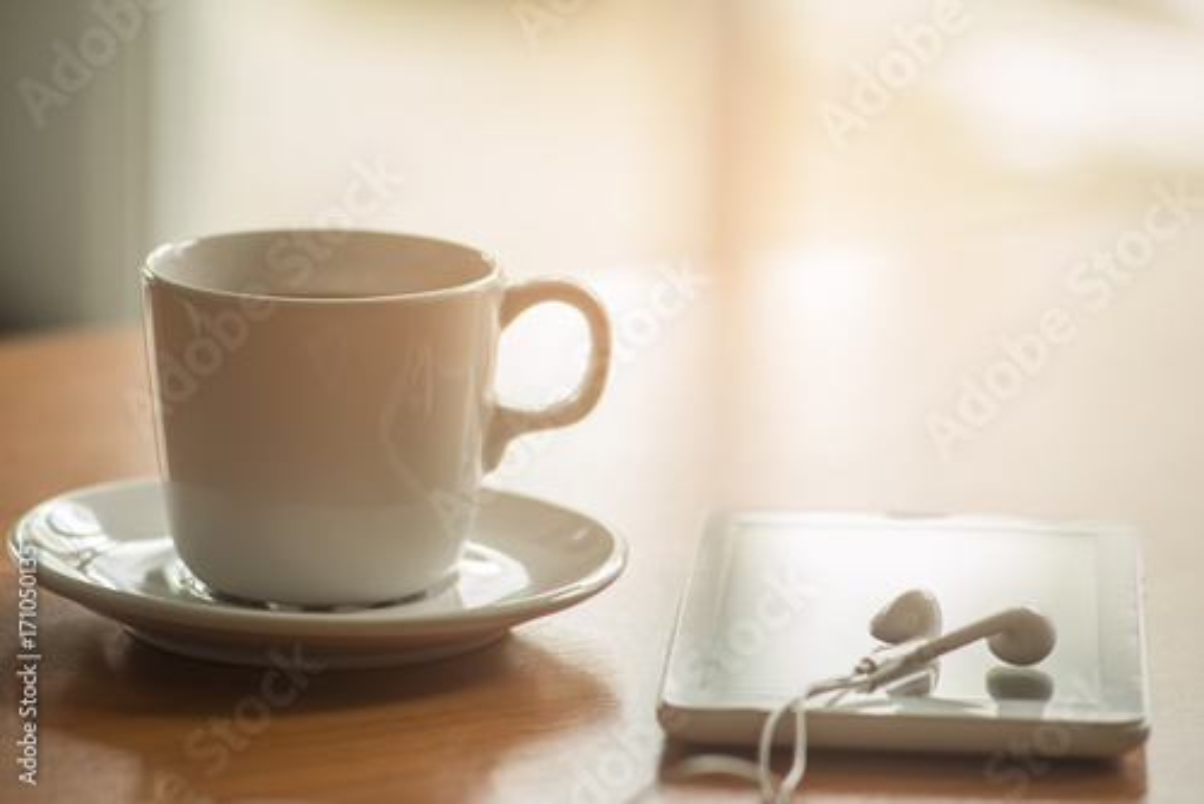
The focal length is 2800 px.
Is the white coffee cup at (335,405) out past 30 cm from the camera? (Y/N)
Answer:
Y
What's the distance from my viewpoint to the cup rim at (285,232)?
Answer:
around 69.2 cm
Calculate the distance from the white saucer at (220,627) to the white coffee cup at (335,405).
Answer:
around 5.6 cm
